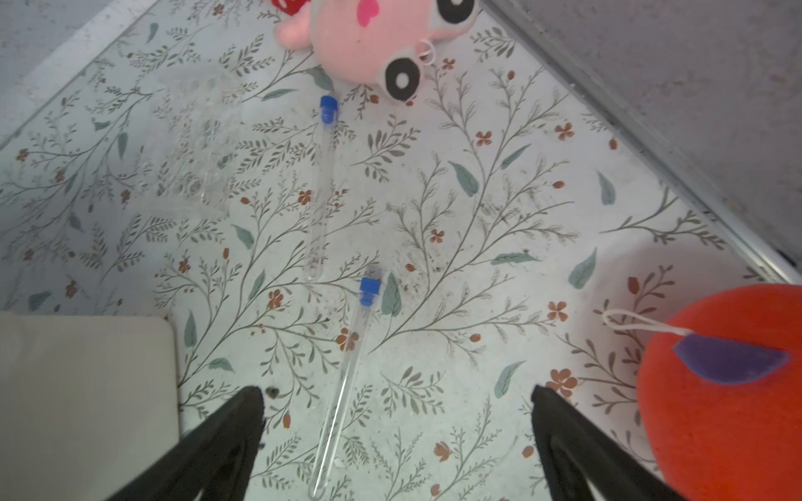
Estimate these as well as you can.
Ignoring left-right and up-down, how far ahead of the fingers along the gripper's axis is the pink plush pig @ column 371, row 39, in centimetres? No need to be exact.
18cm
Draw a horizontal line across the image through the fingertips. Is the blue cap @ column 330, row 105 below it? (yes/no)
no
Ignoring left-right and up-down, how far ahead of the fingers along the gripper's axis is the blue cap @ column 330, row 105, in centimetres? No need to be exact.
22cm
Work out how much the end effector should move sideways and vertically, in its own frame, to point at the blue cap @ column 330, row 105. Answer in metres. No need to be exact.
left by 0.06m, up by 0.08m
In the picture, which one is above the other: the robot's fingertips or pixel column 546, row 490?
the robot's fingertips
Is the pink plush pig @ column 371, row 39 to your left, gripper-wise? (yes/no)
yes
